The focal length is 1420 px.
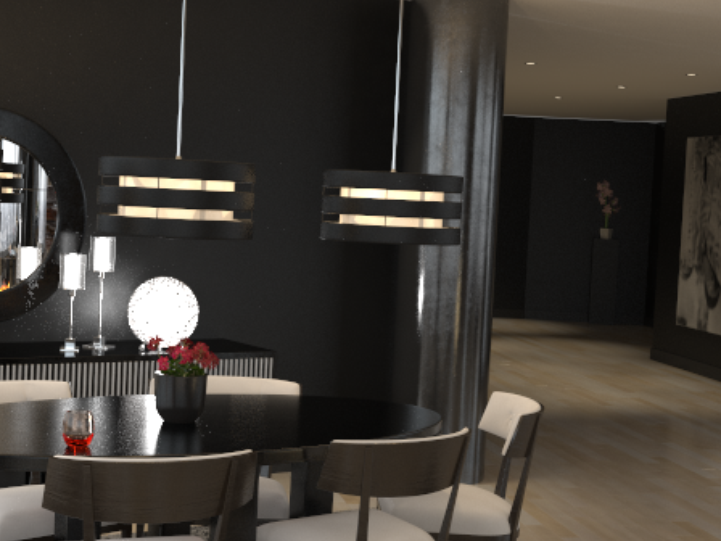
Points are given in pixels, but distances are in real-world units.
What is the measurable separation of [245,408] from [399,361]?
270 centimetres

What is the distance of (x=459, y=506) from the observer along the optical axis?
17.7ft

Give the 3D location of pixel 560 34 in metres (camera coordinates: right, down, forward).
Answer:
(1.36, -1.60, 9.62)

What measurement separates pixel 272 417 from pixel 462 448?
2.45 ft

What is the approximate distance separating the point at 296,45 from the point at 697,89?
21.6 feet

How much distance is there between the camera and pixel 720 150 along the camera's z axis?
13.4 meters

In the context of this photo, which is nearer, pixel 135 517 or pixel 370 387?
pixel 135 517

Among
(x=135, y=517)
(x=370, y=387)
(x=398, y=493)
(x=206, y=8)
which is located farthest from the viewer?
(x=370, y=387)

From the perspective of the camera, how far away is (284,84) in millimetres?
7883

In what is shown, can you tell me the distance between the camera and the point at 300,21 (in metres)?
7.91

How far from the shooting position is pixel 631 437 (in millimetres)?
9816

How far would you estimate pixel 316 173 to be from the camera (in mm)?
8039

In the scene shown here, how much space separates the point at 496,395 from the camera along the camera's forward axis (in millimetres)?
5872

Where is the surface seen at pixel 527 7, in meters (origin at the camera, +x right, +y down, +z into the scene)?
(0.98, -1.55, 8.36)

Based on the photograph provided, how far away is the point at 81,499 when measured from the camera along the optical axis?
4094mm

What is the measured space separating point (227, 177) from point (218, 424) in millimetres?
872

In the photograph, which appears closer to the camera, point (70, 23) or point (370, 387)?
point (70, 23)

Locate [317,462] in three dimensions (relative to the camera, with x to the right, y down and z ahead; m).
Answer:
(-0.16, 0.71, 5.25)

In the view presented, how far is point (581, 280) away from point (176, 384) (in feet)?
48.3

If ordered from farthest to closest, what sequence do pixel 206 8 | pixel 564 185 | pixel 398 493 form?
pixel 564 185 > pixel 206 8 > pixel 398 493

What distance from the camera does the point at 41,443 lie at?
444cm

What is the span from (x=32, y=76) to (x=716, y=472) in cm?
466

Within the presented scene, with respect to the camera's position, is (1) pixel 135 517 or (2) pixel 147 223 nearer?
(1) pixel 135 517
